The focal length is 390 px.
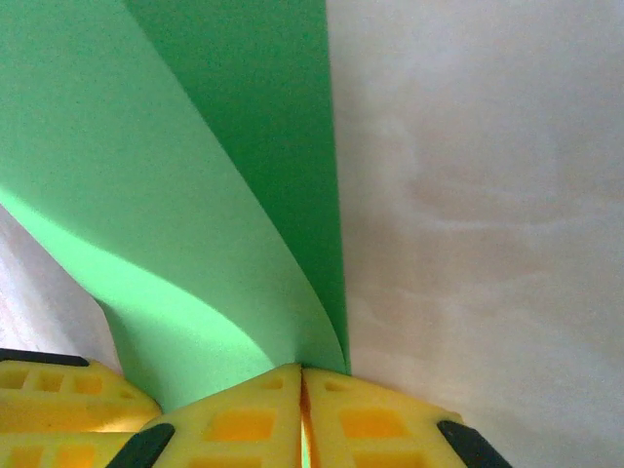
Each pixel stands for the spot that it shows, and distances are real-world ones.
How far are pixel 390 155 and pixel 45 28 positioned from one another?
3.18 inches

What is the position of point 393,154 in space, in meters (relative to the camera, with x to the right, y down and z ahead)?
(0.013, -0.013, 0.061)

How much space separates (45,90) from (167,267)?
0.167 ft

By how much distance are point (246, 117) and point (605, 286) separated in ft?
0.202

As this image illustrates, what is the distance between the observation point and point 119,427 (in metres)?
0.134

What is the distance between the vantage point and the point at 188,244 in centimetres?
9.1

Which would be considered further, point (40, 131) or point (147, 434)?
point (40, 131)

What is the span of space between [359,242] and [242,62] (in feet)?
0.122

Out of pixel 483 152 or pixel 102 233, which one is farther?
pixel 102 233

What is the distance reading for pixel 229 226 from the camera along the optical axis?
82 mm

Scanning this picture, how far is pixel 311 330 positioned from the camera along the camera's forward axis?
0.263 ft

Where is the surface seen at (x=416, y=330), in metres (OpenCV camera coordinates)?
(0.019, 0.017, 0.069)

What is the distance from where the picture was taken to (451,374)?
2.68 inches

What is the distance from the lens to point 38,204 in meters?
0.115

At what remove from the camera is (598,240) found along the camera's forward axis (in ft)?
0.164

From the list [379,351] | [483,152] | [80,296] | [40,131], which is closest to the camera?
[483,152]

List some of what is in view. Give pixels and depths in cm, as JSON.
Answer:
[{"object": "sheet", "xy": [146, 146], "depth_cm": 8.5}]

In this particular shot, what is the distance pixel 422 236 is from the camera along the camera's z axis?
6.3 centimetres
